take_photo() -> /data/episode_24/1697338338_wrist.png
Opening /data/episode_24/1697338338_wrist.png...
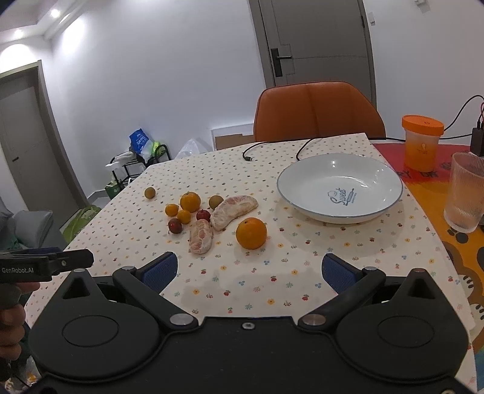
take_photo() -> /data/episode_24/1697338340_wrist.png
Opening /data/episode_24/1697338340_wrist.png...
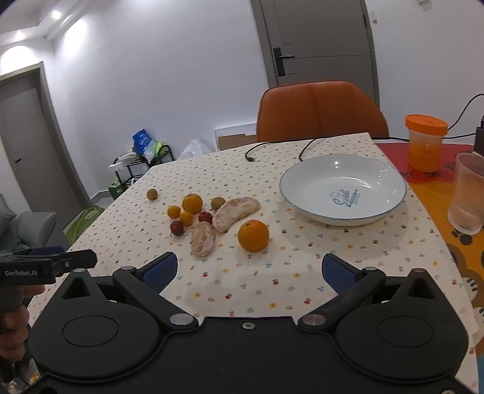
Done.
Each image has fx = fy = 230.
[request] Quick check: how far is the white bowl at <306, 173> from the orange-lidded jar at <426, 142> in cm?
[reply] The distance from the white bowl at <306, 173> to the orange-lidded jar at <426, 142> is 26.9 cm.
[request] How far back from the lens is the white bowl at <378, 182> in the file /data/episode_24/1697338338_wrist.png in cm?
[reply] From the lens, the white bowl at <378, 182> in the file /data/episode_24/1697338338_wrist.png is about 34.8 cm away.
